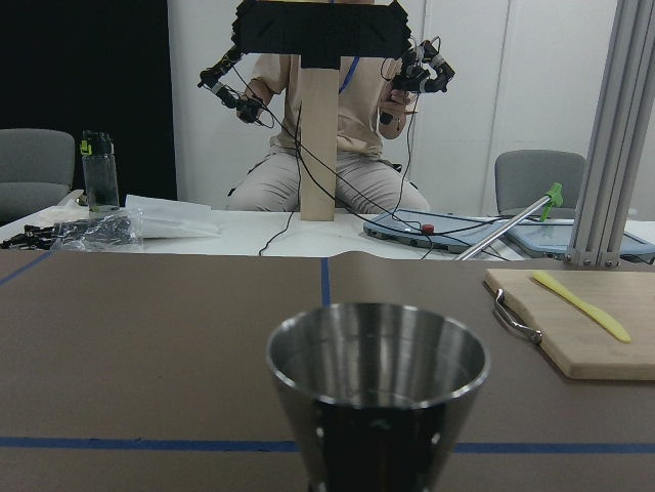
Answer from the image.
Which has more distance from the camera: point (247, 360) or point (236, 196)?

Point (236, 196).

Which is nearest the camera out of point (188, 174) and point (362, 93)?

Point (362, 93).

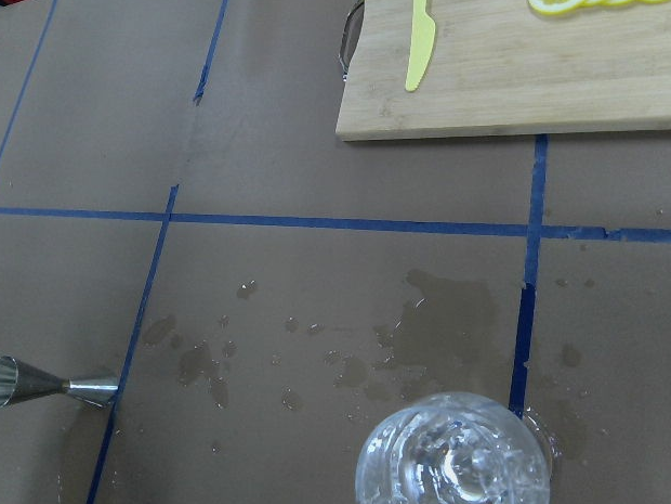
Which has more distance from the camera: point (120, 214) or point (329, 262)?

Point (120, 214).

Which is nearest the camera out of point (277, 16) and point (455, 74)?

Point (455, 74).

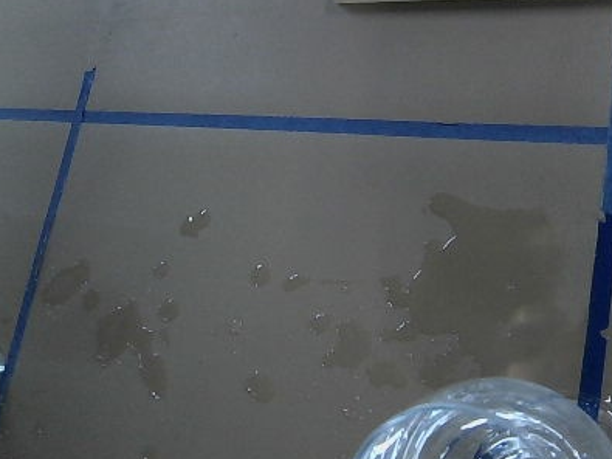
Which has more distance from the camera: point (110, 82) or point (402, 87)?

Point (110, 82).

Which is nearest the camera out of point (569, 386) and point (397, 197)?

Point (569, 386).

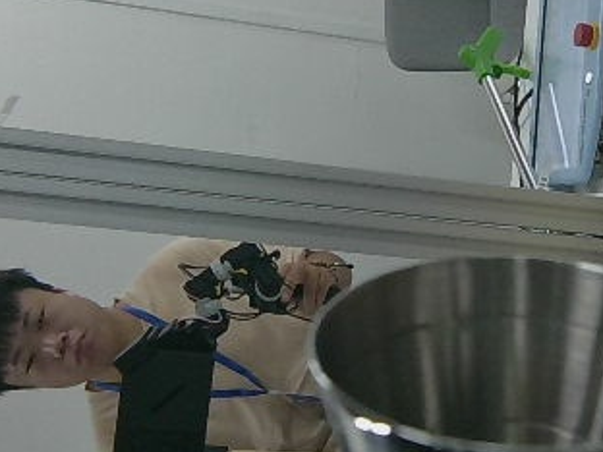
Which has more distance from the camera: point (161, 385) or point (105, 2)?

Point (105, 2).

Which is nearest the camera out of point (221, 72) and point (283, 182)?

Point (283, 182).

